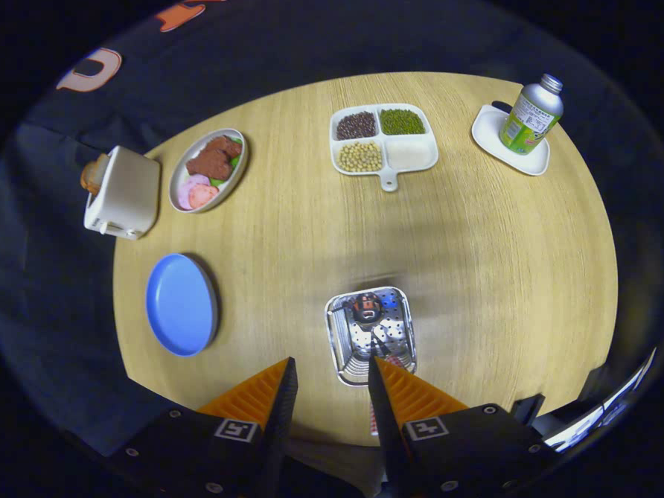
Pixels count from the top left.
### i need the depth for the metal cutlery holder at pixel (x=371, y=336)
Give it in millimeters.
Approx. 270 mm.

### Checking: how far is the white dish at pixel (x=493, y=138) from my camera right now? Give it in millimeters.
Approx. 289 mm.

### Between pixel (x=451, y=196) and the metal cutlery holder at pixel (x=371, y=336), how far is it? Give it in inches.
Approx. 9.1 in.

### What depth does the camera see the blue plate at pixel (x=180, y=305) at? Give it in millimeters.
Approx. 365 mm.

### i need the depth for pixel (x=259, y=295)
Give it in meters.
Approx. 0.334 m.

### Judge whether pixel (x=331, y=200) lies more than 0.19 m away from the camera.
Yes.

